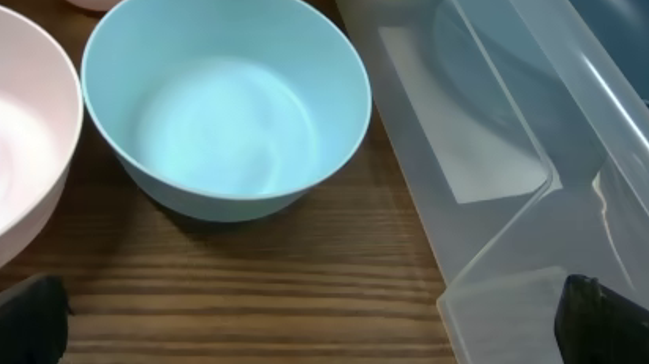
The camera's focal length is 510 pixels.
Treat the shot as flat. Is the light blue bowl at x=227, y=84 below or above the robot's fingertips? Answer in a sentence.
The light blue bowl at x=227, y=84 appears above the robot's fingertips in the shot.

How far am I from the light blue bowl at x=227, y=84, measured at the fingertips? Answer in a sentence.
The light blue bowl at x=227, y=84 is 18.4 cm away.

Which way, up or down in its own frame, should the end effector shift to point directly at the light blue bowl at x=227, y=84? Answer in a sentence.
Move the gripper down.

